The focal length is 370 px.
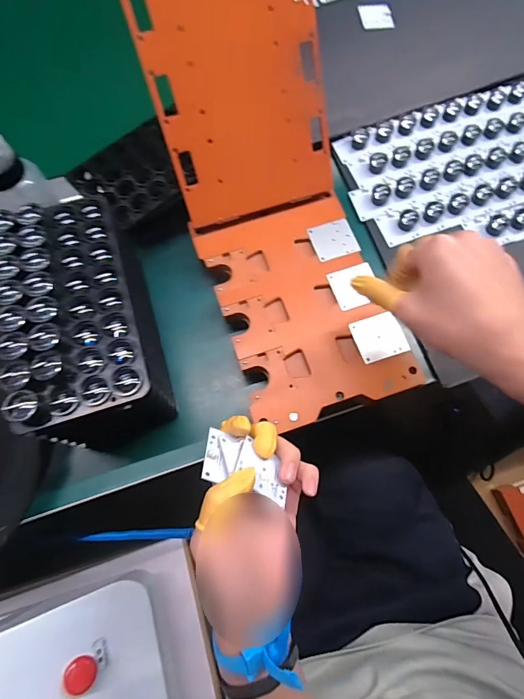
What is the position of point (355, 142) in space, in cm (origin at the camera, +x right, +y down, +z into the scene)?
(12.0, -26.4, 47.7)

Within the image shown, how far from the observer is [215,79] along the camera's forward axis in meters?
0.341

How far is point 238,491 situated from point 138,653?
12.58 inches

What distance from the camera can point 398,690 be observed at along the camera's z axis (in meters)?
0.365

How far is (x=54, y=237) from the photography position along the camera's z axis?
33.3 cm

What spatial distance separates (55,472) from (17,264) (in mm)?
189

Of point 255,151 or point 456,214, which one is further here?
point 456,214

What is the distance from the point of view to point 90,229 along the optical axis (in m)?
0.329

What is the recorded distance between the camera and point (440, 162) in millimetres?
476

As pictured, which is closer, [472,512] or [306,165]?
[306,165]

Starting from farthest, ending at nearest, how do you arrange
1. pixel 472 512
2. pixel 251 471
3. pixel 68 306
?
pixel 472 512 > pixel 68 306 > pixel 251 471

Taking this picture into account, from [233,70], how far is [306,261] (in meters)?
0.184

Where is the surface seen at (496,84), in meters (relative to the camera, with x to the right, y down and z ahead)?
(0.315, -0.356, 0.498)

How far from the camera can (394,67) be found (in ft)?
1.722

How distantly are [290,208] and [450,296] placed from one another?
22.9 centimetres

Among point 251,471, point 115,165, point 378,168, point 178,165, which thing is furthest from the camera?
point 378,168

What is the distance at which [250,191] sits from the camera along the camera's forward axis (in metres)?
0.395

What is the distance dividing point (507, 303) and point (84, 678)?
48.6 centimetres

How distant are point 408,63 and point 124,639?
0.808m

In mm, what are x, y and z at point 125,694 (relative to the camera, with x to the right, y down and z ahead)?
(-141, 358, 388)

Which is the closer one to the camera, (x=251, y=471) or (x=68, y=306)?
(x=251, y=471)

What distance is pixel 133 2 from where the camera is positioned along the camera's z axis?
303mm

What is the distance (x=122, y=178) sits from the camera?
0.408 m
